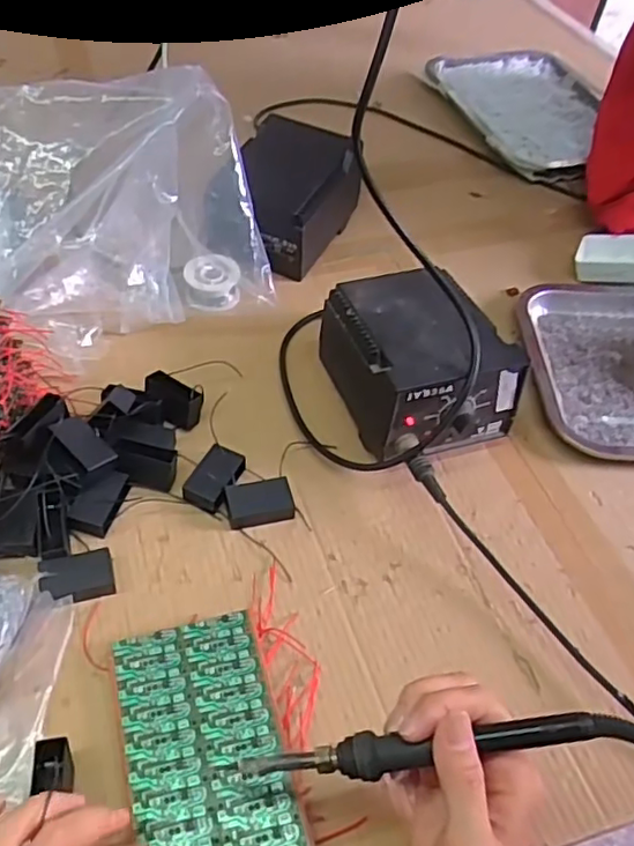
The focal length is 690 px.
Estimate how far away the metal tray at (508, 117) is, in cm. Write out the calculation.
Opposite edges: (438, 56), (573, 177)
True span ~ 24.8 cm
Span in pixels = sqrt((573 - 438)**2 + (177 - 56)**2) = 181 px
Distance from the camera = focal length * true span / span in pixels = 690 * 24.8 / 181 = 94.5 cm
